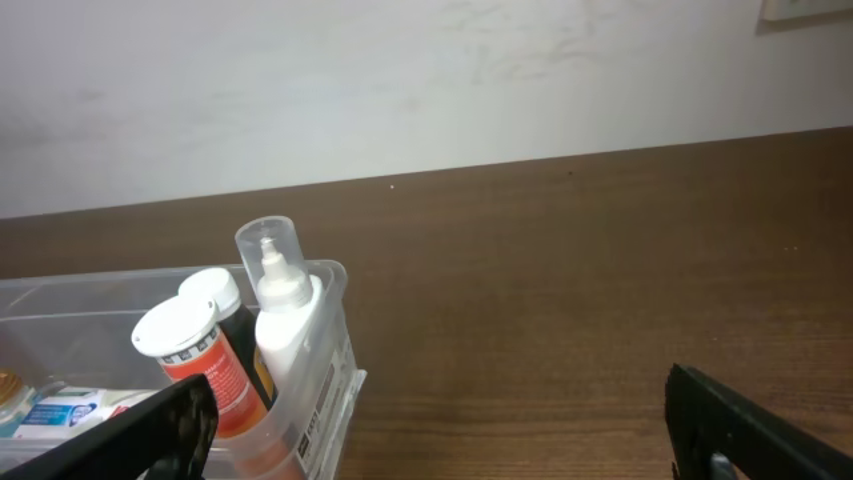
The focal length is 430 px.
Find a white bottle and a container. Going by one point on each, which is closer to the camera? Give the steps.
White bottle: pixel (288, 291), depth ≈ 22.2 cm
Container: pixel (67, 314), depth ≈ 32.0 cm
Comparison: 22.2 < 32.0
Answer: white bottle
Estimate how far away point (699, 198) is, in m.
0.45
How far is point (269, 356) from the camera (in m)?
0.22
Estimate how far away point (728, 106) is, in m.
0.53
